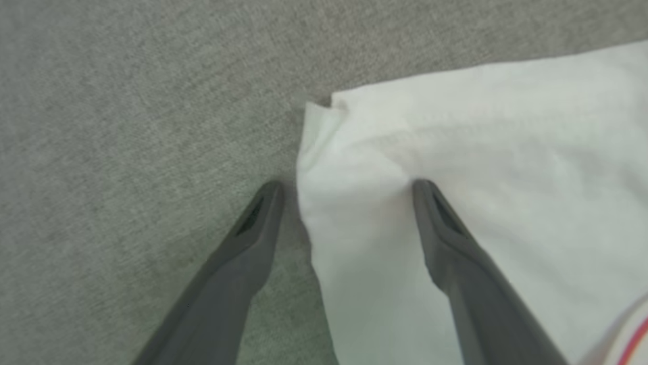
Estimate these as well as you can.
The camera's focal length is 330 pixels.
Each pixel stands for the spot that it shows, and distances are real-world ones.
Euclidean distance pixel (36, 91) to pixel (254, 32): 7 cm
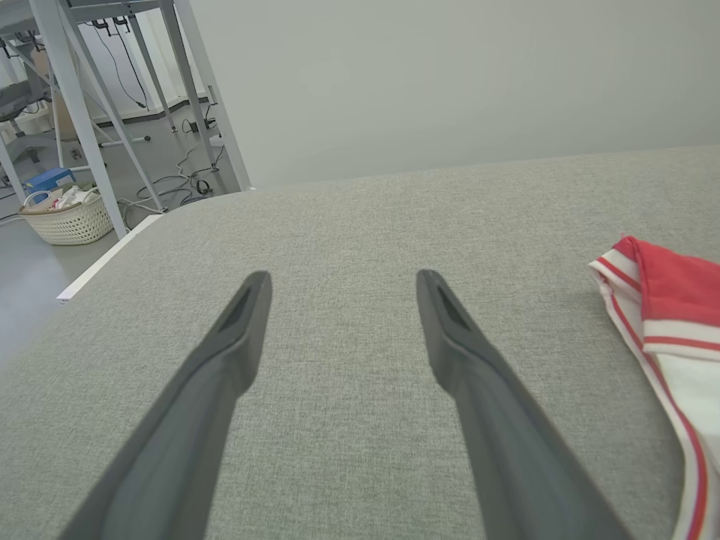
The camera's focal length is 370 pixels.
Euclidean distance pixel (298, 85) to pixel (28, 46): 237 cm
